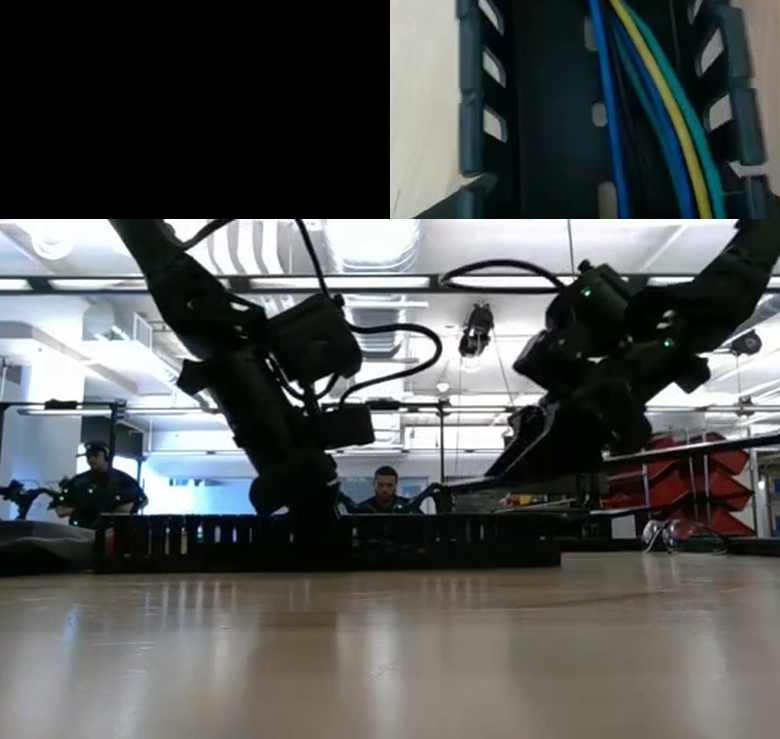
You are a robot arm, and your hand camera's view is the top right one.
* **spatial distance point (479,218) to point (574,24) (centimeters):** 6.9
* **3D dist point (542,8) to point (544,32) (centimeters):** 0.8
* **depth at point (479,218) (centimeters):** 7.9
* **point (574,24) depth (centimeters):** 12.6
